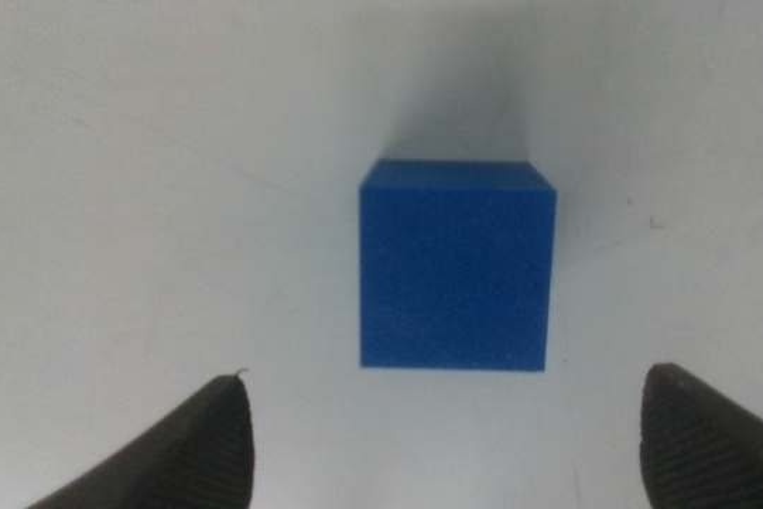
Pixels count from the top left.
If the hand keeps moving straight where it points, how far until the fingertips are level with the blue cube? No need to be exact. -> Roughly 5 cm.
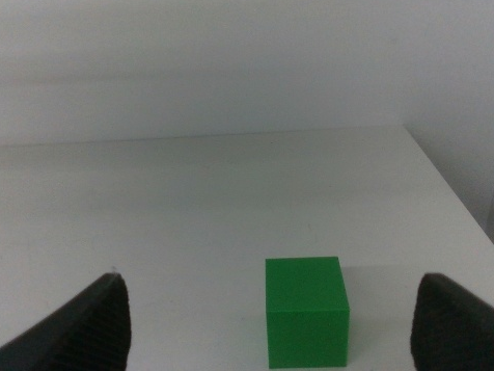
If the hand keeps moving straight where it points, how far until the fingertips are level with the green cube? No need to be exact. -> Roughly 15 cm.
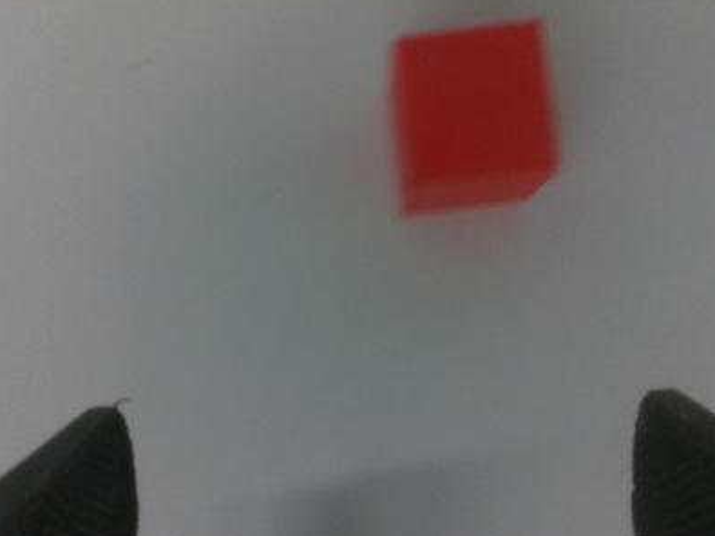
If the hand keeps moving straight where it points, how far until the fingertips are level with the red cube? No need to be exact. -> Roughly 16 cm.
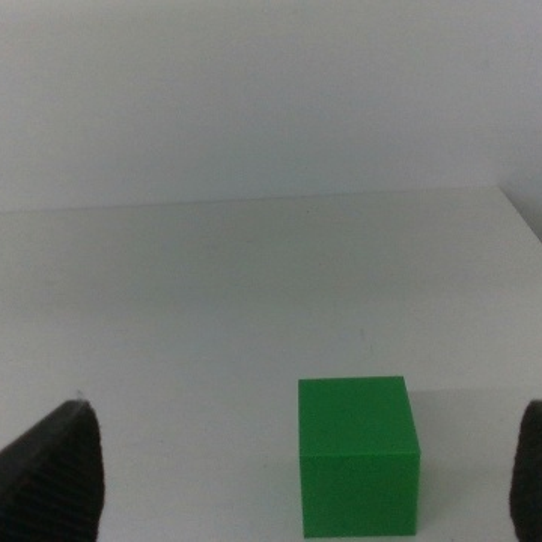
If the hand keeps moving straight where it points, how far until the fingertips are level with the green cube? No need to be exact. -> Roughly 15 cm.
